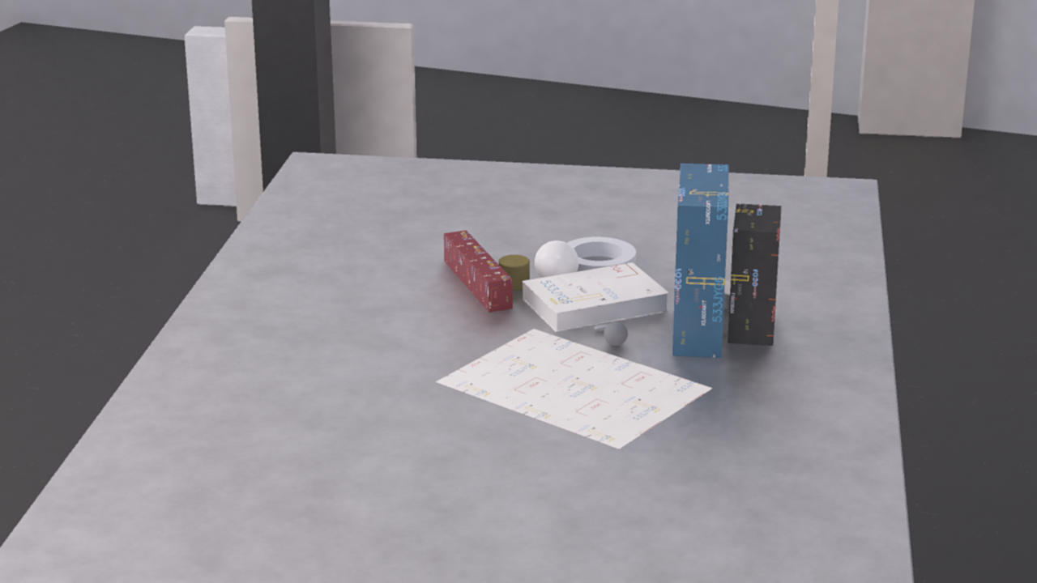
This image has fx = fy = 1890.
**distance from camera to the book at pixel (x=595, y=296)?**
Around 2.68 meters.

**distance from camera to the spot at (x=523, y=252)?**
Around 2.90 meters.

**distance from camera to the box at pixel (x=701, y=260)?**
Around 2.51 meters.

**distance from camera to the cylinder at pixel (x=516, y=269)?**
Around 2.75 meters.

